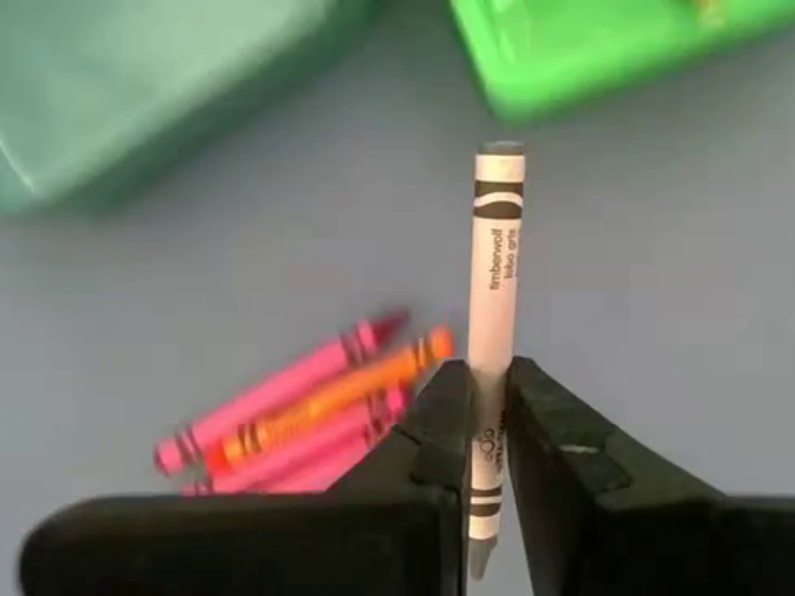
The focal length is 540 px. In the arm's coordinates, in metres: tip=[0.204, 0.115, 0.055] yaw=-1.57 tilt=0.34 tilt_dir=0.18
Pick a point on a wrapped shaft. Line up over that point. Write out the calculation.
Wrapped shaft: at (489, 368)
Where the gripper would land: (487, 350)
Error right in the picture: about -0.001 m
Error up in the picture: about 0.006 m (measured in the arm's xy plane; from this camera angle, the point appears below the landing spot)
Picture right, in the arm's axes = (cos(yaw), sin(yaw)) = (cos(-1.57), sin(-1.57)) = (0.001, -1.000)
Picture up, in the arm's axes = (-sin(yaw), cos(yaw)) = (1.000, 0.001)
Move = error right * picture right + error up * picture up = -0.001 * (0.001, -1.000) + 0.006 * (1.000, 0.001) = (0.006, 0.001) m
Target = tip + move = (0.204, 0.115) + (0.006, 0.001) = (0.210, 0.116) m
Distance to move = sqrt(0.006^2 + 0.001^2) = 0.006 m
Lined up already (within 0.02 m)? 0.006 < 0.02, so yes
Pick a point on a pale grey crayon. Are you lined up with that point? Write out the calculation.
Pale grey crayon: at (494, 267)
Where the gripper would land: (487, 350)
Error right in the picture: about 0.000 m
Error up in the picture: about 0.024 m
Picture right, in the arm's axes = (cos(yaw), sin(yaw)) = (cos(-1.57), sin(-1.57)) = (0.001, -1.000)
Picture up, in the arm's axes = (-sin(yaw), cos(yaw)) = (1.000, 0.001)
Move = error right * picture right + error up * picture up = 0.000 * (0.001, -1.000) + 0.024 * (1.000, 0.001) = (0.024, 0.000) m
Target = tip + move = (0.204, 0.115) + (0.024, 0.000) = (0.228, 0.115) m
Distance to move = sqrt(0.024^2 + 0.000^2) = 0.024 m
Lined up (within 0.02 m)? 0.024 >= 0.02, so no
